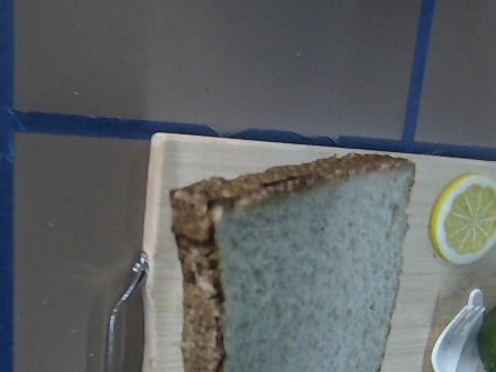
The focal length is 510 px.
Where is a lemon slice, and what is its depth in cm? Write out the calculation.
Position in the image: (466, 218)
Opposite edges: (468, 173), (468, 263)
Size in pixels = 263 - 173 = 90 px
True size ~ 5.8 cm
Distance = focal length * true size / size in pixels = 510 * 5.8 / 90 = 32.9 cm
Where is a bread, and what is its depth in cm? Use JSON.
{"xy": [309, 288], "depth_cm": 16.1}
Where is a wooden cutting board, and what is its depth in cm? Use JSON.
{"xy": [163, 299], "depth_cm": 26.7}
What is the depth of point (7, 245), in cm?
24.8
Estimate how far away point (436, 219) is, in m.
0.31
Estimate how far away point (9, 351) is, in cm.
26.1
